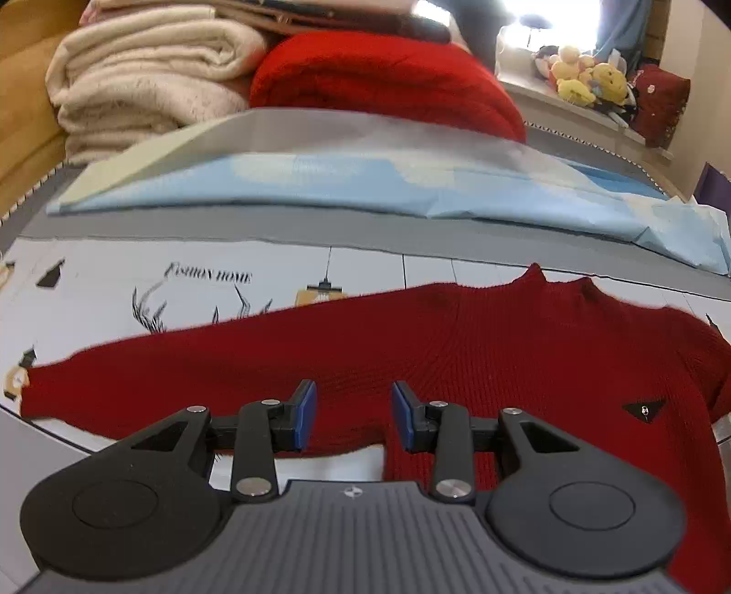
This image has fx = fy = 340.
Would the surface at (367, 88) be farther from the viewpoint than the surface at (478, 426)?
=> Yep.
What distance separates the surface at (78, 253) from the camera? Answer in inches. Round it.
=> 16 inches.
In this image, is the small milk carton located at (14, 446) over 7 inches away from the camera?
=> No small milk carton in view, so I can't say.
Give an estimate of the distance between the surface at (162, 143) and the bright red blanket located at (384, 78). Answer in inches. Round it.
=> 15 inches.
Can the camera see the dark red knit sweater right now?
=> Yep.
